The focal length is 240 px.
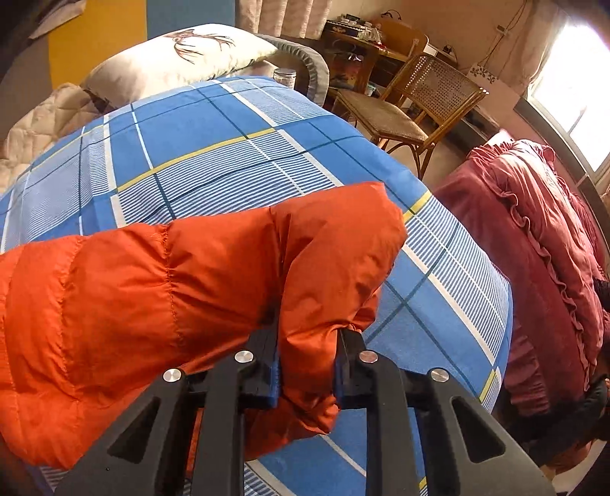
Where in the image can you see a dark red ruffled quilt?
(534, 236)

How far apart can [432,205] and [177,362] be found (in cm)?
24.3

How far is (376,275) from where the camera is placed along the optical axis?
0.295ft

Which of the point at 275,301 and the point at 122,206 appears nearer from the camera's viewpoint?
the point at 275,301

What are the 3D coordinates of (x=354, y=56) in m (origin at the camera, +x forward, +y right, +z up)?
(1.069, 0.300, 1.179)

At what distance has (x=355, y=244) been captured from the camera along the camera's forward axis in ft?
0.29

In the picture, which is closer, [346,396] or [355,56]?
[346,396]

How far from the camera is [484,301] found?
159 millimetres

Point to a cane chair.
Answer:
(412, 107)

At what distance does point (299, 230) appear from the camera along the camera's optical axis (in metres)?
0.10

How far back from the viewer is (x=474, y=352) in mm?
133

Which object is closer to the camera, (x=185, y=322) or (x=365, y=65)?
(x=185, y=322)

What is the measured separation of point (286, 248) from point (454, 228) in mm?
188

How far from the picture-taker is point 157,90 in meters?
0.34

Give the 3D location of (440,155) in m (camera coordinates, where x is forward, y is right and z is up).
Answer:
(1.368, 0.945, 0.658)

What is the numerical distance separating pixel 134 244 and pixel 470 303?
23.4 centimetres

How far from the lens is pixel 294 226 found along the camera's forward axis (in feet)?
0.32

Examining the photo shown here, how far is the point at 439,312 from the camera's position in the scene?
0.475 ft

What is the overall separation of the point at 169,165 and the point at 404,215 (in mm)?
205

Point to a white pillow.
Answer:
(183, 57)
